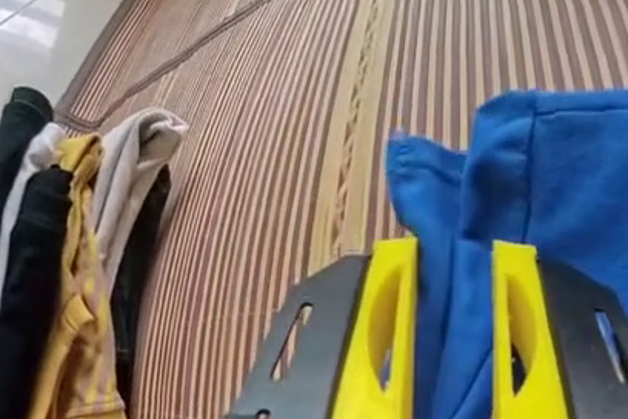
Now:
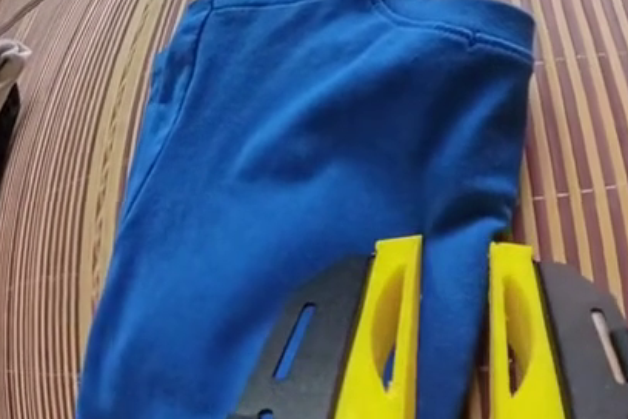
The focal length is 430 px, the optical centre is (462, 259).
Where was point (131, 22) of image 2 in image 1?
[337, 100]
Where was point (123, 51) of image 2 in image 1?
[335, 138]
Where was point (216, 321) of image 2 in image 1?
out of view
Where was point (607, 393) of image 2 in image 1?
on the gripper
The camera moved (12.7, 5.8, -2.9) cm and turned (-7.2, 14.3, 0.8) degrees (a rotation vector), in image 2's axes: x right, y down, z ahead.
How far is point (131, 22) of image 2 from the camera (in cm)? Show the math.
Same point in image 1: (337, 100)
Lens distortion: too large to triangulate
Depth ~ 27.6 cm
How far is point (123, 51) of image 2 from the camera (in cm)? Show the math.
Same point in image 1: (335, 138)
Lens distortion: too large to triangulate
Depth ~ 26.7 cm
